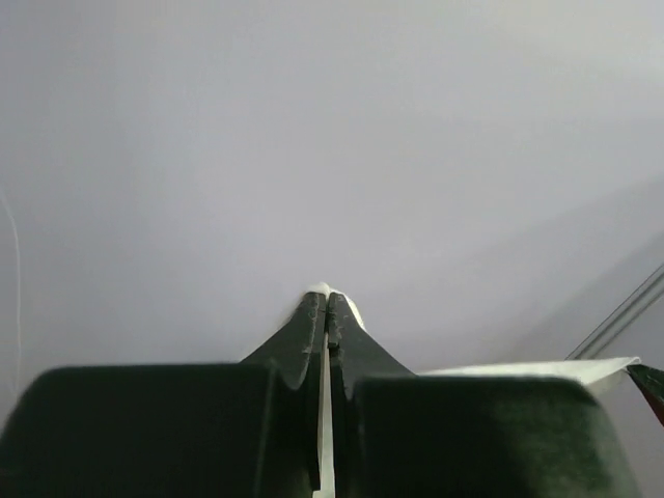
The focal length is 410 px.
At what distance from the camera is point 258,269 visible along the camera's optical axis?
0.381 metres

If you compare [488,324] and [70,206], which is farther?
[488,324]

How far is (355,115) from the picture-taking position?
1.082 feet

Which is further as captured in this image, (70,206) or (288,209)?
(288,209)

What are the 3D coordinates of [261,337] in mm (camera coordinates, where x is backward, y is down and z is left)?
(-439, 92, 78)

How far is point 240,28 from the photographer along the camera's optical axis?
0.260 meters

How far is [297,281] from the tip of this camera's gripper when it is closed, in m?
0.263

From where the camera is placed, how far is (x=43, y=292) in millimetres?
306

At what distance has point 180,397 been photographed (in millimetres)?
32

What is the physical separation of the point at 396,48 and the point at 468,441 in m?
0.332

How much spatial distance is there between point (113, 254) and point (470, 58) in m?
0.335

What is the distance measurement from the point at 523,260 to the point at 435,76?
334 millimetres

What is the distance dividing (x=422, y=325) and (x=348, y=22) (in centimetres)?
39.8

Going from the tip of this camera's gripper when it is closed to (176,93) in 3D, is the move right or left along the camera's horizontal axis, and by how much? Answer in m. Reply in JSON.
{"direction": "left", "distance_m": 0.102}

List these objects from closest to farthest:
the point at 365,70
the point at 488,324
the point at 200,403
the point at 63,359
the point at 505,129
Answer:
the point at 200,403 → the point at 365,70 → the point at 63,359 → the point at 505,129 → the point at 488,324

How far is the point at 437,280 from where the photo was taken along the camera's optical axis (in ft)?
1.681

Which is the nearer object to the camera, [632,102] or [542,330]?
[632,102]

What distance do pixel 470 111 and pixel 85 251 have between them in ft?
1.143

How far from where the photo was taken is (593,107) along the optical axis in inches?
17.36

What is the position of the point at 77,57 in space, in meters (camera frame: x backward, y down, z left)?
(-0.235, -0.115, 0.151)

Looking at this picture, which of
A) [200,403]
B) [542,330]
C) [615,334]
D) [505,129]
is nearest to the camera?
[200,403]

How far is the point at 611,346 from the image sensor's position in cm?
84.6

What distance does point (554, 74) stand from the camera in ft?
1.282

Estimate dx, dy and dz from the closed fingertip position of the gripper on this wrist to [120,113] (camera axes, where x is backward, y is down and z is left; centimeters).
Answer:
(-11.0, -11.0, 13.6)

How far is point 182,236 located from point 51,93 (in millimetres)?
128

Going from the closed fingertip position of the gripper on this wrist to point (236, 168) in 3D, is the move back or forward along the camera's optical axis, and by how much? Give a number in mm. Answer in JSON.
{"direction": "forward", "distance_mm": 164}

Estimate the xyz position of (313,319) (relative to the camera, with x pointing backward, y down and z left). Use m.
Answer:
(-0.114, 0.019, 0.006)
